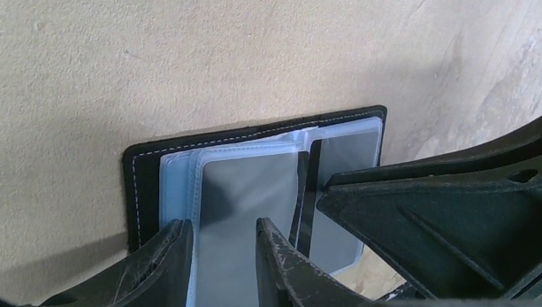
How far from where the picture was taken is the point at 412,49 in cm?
23.4

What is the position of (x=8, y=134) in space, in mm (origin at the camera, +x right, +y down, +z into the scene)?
(-77, -6, 105)

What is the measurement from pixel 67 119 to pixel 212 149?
0.180 ft

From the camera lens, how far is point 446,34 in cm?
25.6

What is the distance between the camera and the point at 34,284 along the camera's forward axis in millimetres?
122

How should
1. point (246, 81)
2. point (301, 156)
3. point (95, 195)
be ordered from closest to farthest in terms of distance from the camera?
1. point (95, 195)
2. point (246, 81)
3. point (301, 156)

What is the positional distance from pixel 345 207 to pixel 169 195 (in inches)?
3.18

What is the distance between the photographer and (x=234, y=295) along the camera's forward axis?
177 mm

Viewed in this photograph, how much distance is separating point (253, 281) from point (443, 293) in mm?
85

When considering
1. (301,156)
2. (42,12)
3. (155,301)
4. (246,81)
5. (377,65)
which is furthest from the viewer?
(377,65)

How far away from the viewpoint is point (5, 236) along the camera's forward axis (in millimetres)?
112

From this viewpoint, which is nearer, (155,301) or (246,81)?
(155,301)

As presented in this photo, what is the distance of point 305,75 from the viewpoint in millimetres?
180

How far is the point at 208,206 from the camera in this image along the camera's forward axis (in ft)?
0.505

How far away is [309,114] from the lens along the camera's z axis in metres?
0.189

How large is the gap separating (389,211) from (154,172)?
0.101 metres

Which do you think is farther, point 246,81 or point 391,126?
point 391,126

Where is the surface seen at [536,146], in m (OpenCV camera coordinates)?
(0.110, -0.003, 0.165)

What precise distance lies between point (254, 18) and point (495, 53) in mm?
248

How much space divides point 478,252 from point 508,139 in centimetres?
5.4

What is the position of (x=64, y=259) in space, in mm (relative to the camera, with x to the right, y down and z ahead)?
(-72, 37, 126)

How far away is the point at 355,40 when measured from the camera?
197 mm

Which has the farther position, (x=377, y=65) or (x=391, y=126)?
(x=391, y=126)
